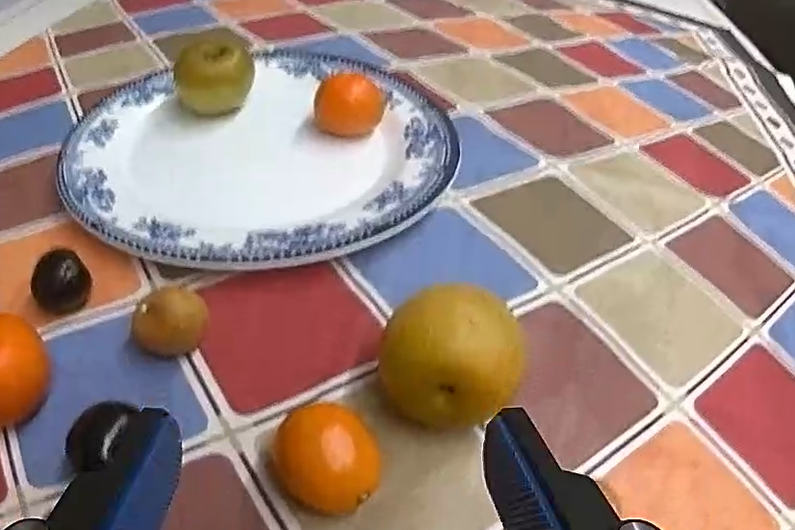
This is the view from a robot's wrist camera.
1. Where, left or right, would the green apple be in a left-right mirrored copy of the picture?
Right.
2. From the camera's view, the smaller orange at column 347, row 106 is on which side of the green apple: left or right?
Right.
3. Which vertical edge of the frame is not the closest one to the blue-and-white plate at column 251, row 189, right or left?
Right.
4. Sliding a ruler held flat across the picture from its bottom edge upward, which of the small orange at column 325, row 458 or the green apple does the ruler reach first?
The small orange.
